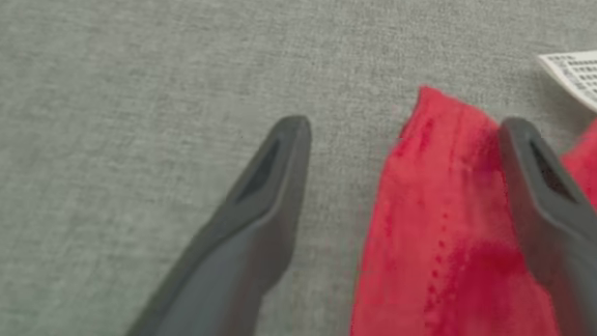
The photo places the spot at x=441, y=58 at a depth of 0.144 m.
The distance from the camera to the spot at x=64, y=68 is 0.141 m.
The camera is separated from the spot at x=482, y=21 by 0.155 m.
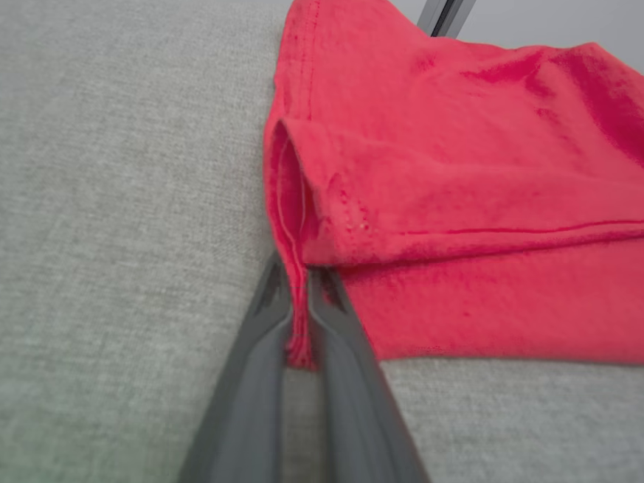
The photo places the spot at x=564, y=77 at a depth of 0.224 m.
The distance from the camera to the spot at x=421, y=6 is 0.527 m.
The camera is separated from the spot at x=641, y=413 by 0.100 m.
